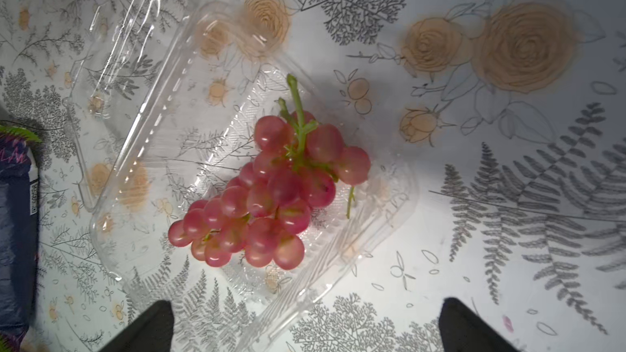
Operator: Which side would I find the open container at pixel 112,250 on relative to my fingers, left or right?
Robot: left
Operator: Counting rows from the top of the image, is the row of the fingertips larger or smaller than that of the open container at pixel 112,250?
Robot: larger
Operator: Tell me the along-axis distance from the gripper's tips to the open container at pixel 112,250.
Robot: 5.2 in
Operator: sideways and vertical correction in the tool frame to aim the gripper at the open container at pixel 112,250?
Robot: left: 7.2 in and down: 3.9 in
